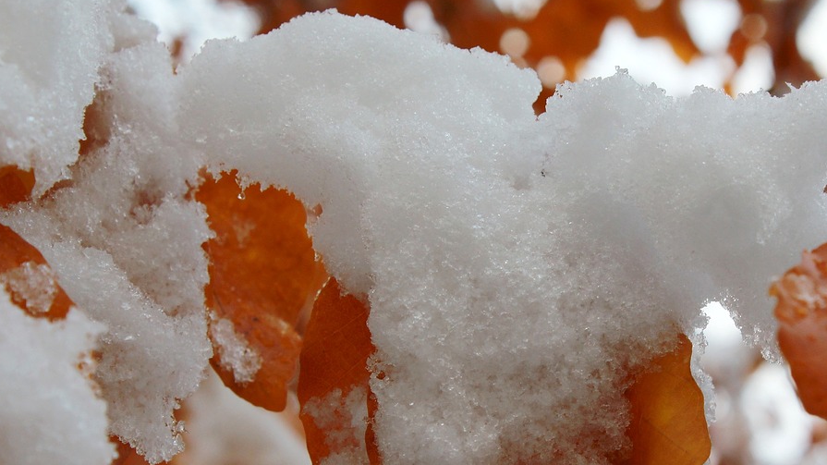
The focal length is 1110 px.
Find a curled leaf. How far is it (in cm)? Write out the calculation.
Pixel: (257, 285)
Endpoints: (252, 185), (264, 408)
Apparent span = sqrt((264 - 252)**2 + (408 - 185)**2) = 223 px
Actual span ~ 3.7 cm
Distance from the camera = focal length * actual span / apparent span = 1110 * 3.7 / 223 = 18.4 cm
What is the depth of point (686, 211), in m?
0.158
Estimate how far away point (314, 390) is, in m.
0.169
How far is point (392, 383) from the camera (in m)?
0.161
